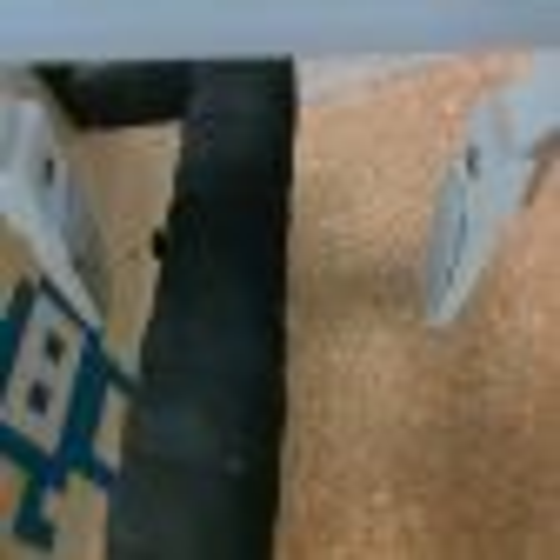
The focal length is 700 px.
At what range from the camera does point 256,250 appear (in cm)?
15.6

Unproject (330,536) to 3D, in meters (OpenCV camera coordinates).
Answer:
(0.017, 0.099, 0.272)

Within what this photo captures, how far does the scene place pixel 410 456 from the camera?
0.921 feet

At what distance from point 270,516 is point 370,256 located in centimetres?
23.0

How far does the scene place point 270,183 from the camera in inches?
6.61

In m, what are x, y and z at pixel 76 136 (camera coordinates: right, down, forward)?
(-0.071, -0.049, 0.238)

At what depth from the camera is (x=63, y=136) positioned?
23.1 cm

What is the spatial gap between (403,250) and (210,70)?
0.174 meters

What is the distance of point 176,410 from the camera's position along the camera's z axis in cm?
13.1

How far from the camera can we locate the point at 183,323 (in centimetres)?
14.4

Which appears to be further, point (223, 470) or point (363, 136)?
point (363, 136)

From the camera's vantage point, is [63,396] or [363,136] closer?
[63,396]

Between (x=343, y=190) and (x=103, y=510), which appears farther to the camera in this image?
(x=343, y=190)

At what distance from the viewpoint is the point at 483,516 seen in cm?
26.0

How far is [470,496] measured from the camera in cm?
26.5

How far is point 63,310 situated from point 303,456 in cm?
12.7

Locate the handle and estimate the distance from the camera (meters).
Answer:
(230,316), 0.144 meters

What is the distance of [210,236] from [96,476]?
0.331ft
